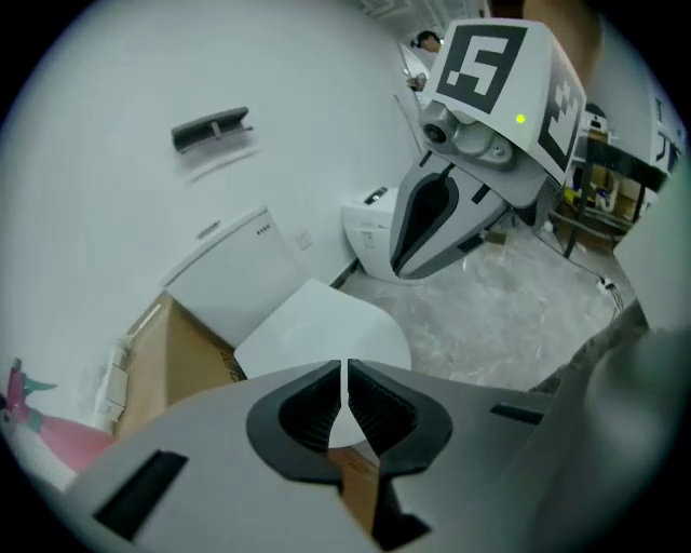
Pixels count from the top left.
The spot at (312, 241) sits 35 inches from the camera.
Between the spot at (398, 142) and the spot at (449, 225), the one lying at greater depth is the spot at (398, 142).
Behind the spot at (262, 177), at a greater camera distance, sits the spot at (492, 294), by 4 inches.
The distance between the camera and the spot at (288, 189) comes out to 28 inches.
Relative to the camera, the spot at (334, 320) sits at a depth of 15 inches.
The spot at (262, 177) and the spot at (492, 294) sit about 51 inches from each other.
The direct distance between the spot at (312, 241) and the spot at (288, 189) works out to 12 inches.
